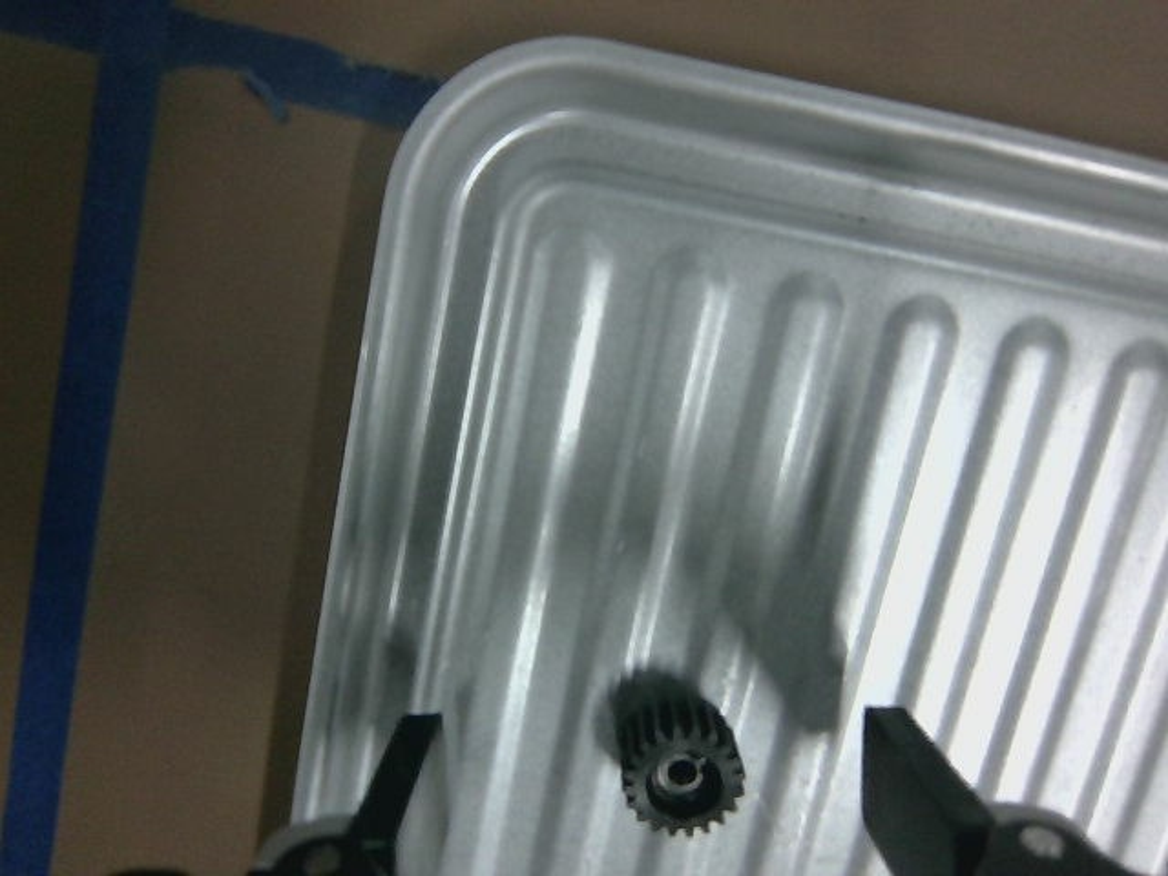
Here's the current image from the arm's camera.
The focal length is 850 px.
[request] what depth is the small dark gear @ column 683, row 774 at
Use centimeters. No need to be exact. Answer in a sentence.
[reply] The small dark gear @ column 683, row 774 is at a depth of 16cm.
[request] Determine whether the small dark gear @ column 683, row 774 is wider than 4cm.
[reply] no
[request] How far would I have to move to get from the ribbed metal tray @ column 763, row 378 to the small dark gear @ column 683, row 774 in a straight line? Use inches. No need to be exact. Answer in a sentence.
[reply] Measured in 3D, the distance from the ribbed metal tray @ column 763, row 378 to the small dark gear @ column 683, row 774 is 3in.
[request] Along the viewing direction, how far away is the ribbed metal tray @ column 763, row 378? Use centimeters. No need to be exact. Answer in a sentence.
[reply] The distance from the camera to the ribbed metal tray @ column 763, row 378 is 15cm.
